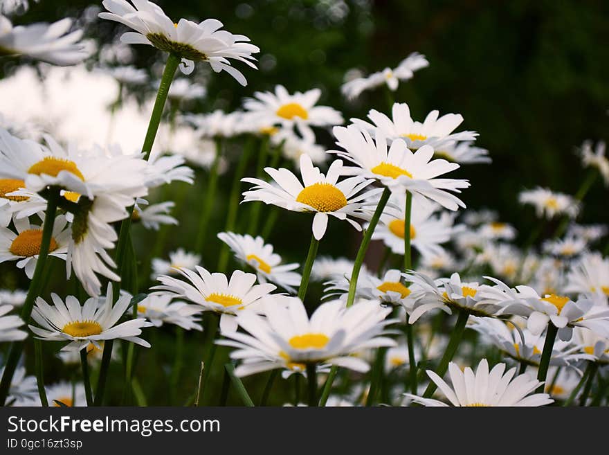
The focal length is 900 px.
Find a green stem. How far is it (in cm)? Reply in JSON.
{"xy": [208, 199], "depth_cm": 64.0}
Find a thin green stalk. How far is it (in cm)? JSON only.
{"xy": [126, 222], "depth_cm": 36.8}
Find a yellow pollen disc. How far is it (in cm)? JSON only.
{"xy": [55, 167], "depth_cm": 32.3}
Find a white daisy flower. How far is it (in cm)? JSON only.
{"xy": [308, 336], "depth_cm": 30.6}
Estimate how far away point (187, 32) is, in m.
0.37
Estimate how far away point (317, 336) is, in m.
0.31
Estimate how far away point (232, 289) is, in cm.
38.0
